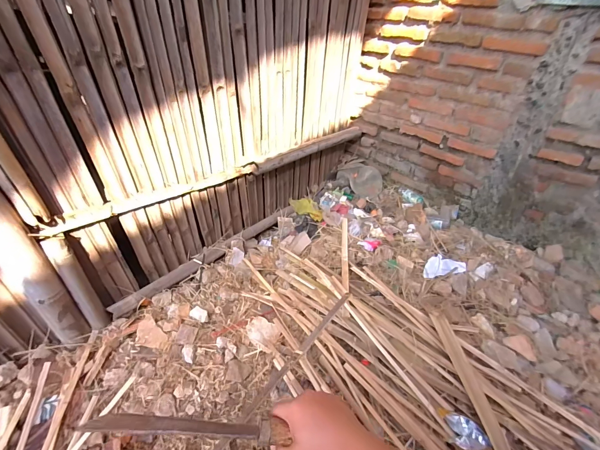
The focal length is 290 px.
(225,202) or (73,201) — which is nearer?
(73,201)

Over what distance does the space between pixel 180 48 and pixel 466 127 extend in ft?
3.81

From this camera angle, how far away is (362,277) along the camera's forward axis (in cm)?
111.5

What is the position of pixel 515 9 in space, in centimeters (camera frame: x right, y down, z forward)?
(76.3, -76.4, 103.3)

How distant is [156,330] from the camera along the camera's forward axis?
0.86 meters

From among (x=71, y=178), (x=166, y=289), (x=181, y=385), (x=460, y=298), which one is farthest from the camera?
(x=460, y=298)

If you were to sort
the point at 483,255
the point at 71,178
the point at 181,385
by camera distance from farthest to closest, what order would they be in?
1. the point at 483,255
2. the point at 181,385
3. the point at 71,178

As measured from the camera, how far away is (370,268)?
1157mm

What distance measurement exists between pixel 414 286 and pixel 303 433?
836mm

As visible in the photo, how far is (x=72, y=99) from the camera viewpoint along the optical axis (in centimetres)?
66.8

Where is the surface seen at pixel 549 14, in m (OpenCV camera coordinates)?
(0.848, -0.716, 0.990)

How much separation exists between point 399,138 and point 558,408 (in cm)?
120.1

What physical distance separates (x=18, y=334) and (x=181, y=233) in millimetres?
485

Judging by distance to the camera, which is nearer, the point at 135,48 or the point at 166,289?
the point at 135,48

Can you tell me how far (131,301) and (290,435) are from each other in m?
0.71

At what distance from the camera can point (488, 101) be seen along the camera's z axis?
119.2 cm

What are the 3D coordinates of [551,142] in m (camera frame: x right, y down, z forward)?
(0.970, -0.316, 1.125)

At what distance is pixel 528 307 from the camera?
1.03 m

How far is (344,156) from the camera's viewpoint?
5.544 feet

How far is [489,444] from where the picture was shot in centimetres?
69.3

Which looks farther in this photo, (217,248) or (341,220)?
(341,220)

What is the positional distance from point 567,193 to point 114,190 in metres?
1.62

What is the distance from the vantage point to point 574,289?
1121 millimetres
